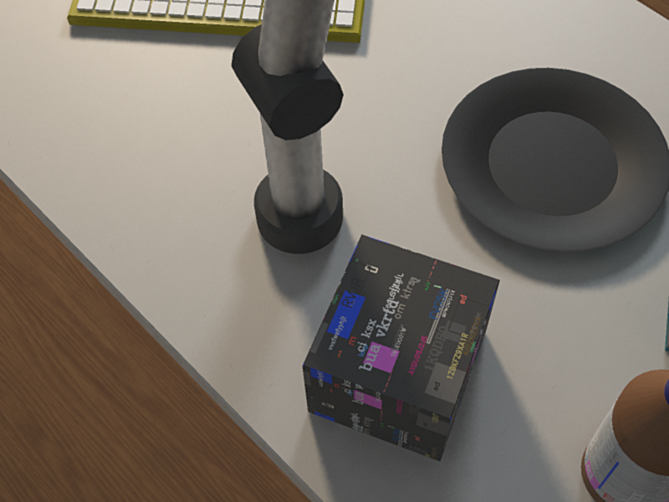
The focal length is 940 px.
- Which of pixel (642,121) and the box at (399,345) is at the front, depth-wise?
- the box at (399,345)
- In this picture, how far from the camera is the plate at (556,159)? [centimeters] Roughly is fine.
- 87cm
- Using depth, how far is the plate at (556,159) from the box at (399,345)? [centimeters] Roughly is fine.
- 29cm
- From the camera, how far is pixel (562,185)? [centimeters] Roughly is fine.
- 85cm
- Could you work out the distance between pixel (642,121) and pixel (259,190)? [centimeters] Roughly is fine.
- 36cm
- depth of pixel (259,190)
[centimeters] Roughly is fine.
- 82cm
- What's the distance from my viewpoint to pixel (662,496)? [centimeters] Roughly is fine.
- 66cm
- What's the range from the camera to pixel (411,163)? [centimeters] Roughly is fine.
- 87cm
